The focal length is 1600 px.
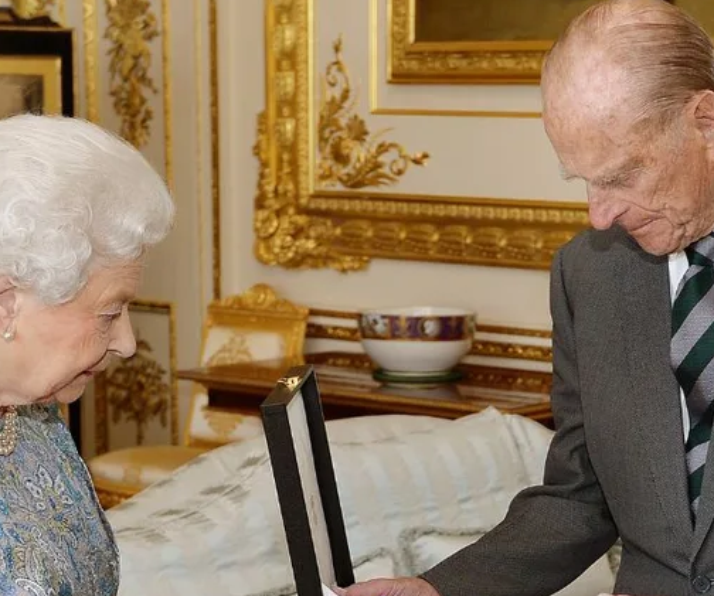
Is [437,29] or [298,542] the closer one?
[298,542]

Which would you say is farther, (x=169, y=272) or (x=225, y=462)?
(x=169, y=272)

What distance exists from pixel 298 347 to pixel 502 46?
1303 millimetres

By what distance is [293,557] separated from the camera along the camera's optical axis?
1766mm

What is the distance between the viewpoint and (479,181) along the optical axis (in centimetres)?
544

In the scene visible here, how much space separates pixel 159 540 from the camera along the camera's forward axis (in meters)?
3.26

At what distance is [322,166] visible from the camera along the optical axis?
19.2ft

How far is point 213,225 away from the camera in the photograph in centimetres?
622

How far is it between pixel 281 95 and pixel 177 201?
2.13 feet

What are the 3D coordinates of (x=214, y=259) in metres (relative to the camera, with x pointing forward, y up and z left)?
(6.22, 0.15, 0.55)

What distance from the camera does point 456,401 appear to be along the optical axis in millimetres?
5000

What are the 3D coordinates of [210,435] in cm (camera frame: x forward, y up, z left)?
(566, -49, 52)

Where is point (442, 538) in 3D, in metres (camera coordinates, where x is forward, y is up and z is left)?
(3.69, -0.56, -0.20)

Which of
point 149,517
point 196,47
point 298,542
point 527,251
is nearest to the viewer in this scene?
point 298,542

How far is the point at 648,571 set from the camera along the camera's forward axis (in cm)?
202

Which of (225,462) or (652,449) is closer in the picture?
(652,449)

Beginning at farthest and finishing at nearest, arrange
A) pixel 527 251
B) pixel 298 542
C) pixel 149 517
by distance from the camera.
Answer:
pixel 527 251 > pixel 149 517 > pixel 298 542

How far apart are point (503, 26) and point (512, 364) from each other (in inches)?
44.2

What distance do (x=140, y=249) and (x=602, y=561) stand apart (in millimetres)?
2392

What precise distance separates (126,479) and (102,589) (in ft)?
12.0

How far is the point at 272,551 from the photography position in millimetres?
3353

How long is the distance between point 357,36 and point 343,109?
0.86 feet

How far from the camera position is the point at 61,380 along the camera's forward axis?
1821 mm
